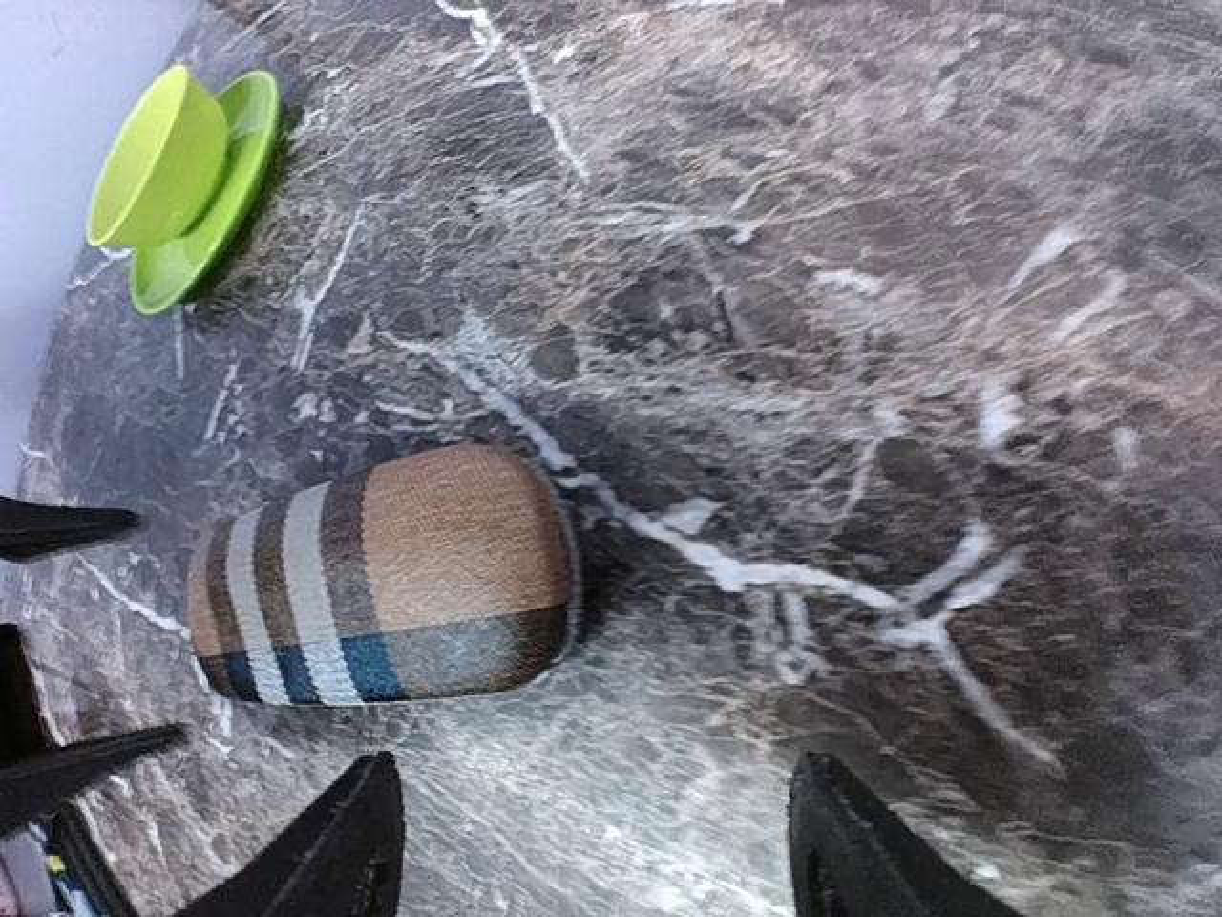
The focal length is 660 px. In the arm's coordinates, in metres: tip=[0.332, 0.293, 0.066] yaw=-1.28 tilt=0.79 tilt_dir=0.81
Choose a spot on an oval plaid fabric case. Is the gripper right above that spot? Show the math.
Oval plaid fabric case: pixel (413, 577)
Spot straight below the gripper: (704, 730)
Gap right in the picture ≈ -0.055 m
Gap up in the picture ≈ 0.035 m
Picture right, in the arm's axes = (cos(yaw), sin(yaw)) = (cos(-1.28), sin(-1.28)) = (0.287, -0.958)
Picture up, in the arm's axes = (-sin(yaw), cos(yaw)) = (0.958, 0.287)
Move = gap right × picture right + gap up × picture up = -0.055 × (0.287, -0.958) + 0.035 × (0.958, 0.287) = (0.018, 0.063) m
New position = tip + move = (0.332, 0.293) + (0.018, 0.063) = (0.350, 0.356) m
Distance to move = √(0.018² + 0.063²) = 0.066 m
Lined up (within 0.02 m)? 0.066 ≥ 0.02, so no
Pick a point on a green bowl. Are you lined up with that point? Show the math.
Green bowl: pixel (163, 167)
Spot straight below the gripper: (704, 730)
Gap right in the picture ≈ -0.242 m
Gap up in the picture ≈ 0.229 m
Picture right, in the arm's axes = (cos(yaw), sin(yaw)) = (cos(-1.28), sin(-1.28)) = (0.287, -0.958)
Picture up, in the arm's axes = (-sin(yaw), cos(yaw)) = (0.958, 0.287)
Move = gap right × picture right + gap up × picture up = -0.242 × (0.287, -0.958) + 0.229 × (0.958, 0.287) = (0.150, 0.298) m
New position = tip + move = (0.332, 0.293) + (0.150, 0.298) = (0.482, 0.591) m
Distance to move = √(0.150² + 0.298²) = 0.334 m
Lined up (within 0.02 m)? 0.334 ≥ 0.02, so no
